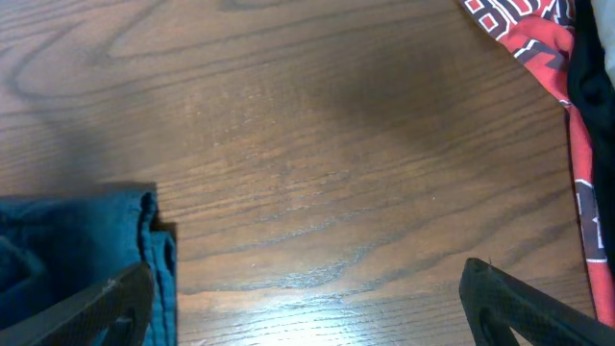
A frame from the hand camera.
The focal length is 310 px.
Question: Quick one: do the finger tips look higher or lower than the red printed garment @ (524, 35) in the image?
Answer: Lower.

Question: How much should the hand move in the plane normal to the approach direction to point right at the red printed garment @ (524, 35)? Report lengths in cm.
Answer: Right: 14.0 cm, up: 6.9 cm.

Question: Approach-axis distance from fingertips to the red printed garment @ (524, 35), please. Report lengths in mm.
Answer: Roughly 146 mm.

